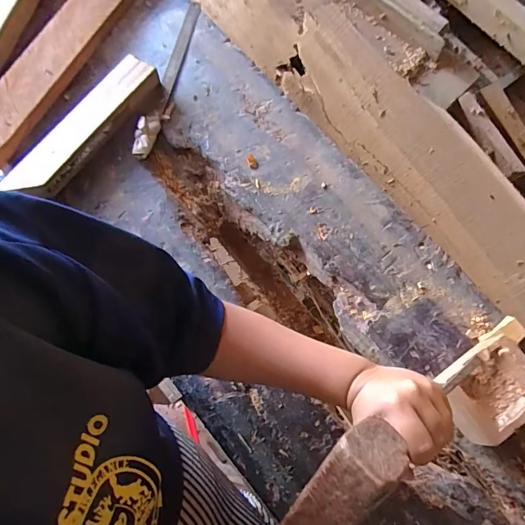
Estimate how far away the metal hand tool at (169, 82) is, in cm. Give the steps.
Edges: (200, 8), (134, 158)
Physical size parallel to the image plane ≈ 25.3 cm
Apparent size = √((200 − 134)² + (158 − 8)²) = 164 px
Focal length ≈ 410 px
Distance from the camera = focal length × physical size ÷ apparent size = 410 × 25.3 ÷ 164 = 63.2 cm
